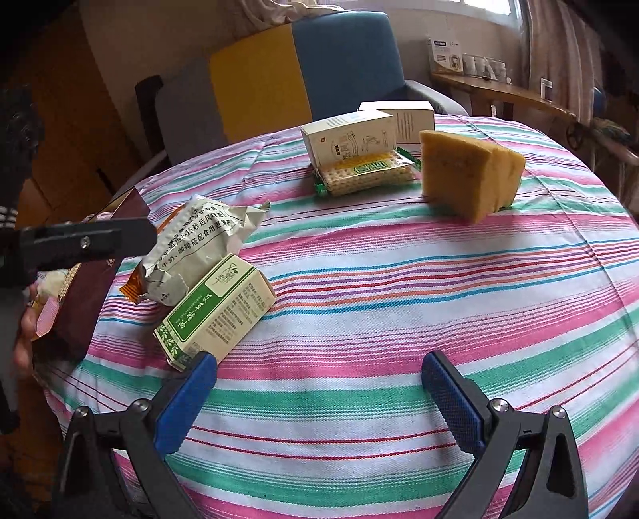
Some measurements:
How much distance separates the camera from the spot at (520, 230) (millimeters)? 145 mm
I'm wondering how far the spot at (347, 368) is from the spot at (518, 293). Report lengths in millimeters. 117 mm
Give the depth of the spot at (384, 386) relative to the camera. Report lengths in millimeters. 107 mm
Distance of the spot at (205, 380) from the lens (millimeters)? 96 mm
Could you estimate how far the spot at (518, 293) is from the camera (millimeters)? 116 mm
